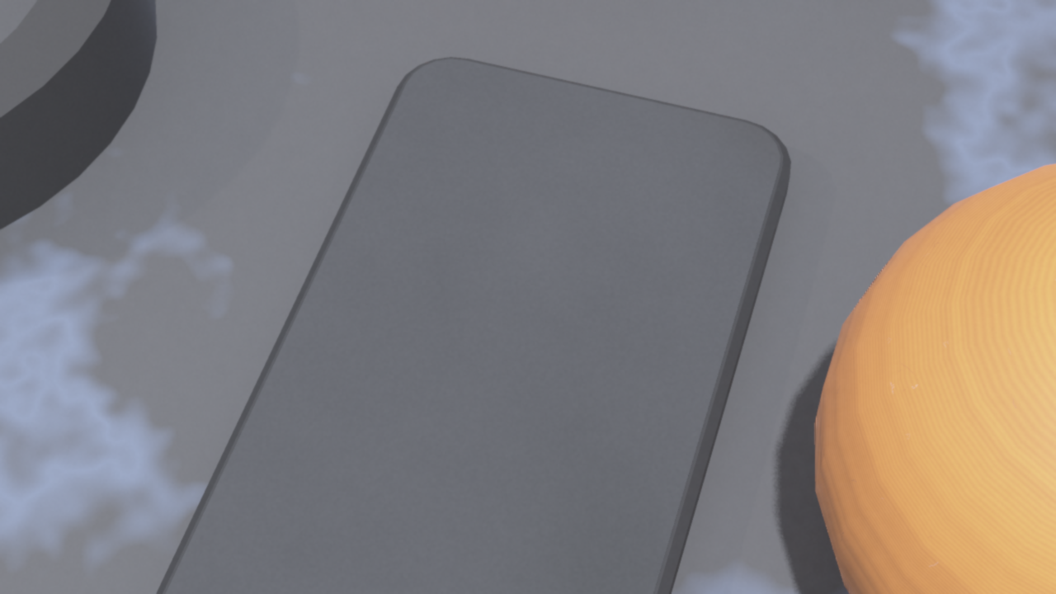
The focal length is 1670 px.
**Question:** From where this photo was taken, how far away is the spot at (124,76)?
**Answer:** 298 mm

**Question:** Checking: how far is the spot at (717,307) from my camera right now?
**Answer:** 267 mm

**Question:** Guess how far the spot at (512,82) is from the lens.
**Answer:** 295 mm

